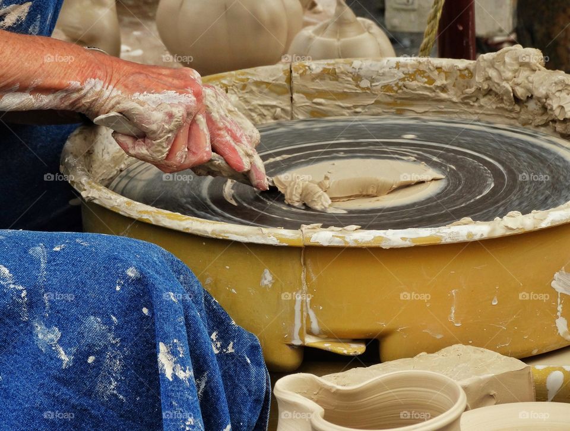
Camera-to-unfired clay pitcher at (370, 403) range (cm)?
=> 67.5
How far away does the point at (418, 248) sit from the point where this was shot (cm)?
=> 72.2
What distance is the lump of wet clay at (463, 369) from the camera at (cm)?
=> 72.9
